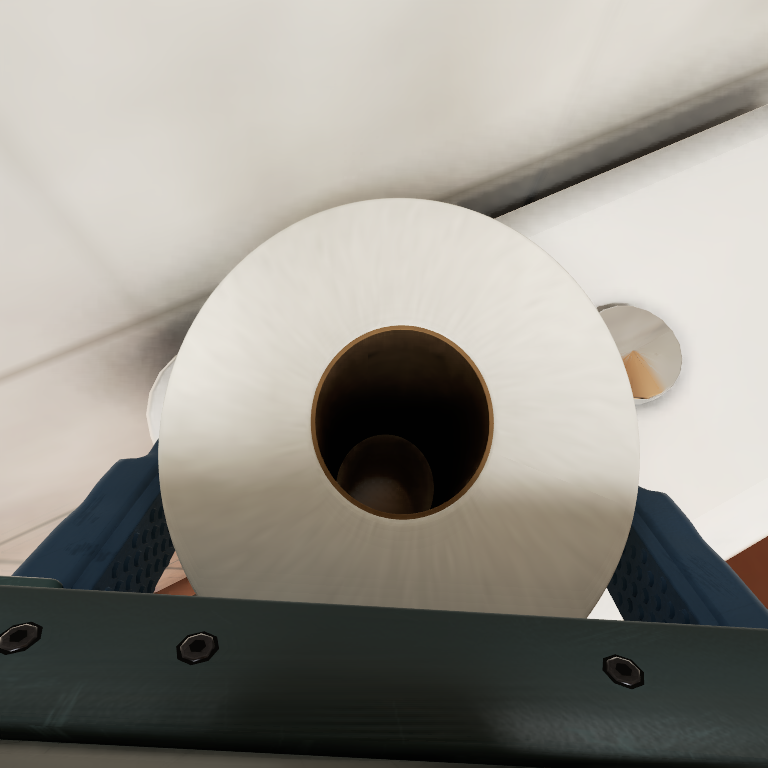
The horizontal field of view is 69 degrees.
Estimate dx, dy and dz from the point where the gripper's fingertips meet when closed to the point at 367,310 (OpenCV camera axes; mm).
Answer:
(-6, -37, -37)

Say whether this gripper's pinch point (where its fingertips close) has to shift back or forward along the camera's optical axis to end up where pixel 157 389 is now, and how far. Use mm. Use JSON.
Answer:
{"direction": "forward", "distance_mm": 63}

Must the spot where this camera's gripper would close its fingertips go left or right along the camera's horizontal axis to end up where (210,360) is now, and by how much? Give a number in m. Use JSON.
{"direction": "left", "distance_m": 0.039}

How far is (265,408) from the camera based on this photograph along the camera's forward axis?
0.117 m

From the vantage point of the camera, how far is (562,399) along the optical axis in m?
0.121

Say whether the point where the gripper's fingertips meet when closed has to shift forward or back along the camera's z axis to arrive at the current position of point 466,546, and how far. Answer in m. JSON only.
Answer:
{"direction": "back", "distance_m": 0.053}

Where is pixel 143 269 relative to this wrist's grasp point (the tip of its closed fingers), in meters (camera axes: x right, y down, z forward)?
(-0.090, -0.062, 0.041)

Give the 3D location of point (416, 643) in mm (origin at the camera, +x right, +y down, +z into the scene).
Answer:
(4, 32, 68)

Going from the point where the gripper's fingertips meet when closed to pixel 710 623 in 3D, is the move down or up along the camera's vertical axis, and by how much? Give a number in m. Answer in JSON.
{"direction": "down", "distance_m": 0.020}

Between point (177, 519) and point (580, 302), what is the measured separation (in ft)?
0.324

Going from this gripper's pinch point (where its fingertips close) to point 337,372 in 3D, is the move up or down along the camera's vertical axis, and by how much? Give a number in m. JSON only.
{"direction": "up", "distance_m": 0.023}

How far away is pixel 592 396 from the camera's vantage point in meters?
0.121

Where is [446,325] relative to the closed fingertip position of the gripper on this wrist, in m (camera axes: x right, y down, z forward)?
(0.012, -0.033, -0.037)

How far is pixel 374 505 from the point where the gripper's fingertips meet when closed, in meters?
0.056

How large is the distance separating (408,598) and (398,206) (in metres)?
0.089

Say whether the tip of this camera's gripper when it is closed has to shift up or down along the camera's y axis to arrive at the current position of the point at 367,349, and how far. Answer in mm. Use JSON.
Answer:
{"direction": "up", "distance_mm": 28}

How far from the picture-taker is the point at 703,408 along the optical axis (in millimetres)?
229

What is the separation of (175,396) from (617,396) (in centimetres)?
9.5

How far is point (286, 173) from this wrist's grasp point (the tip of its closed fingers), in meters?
0.105

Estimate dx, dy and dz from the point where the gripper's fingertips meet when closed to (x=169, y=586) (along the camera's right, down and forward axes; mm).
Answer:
(-363, 320, 778)
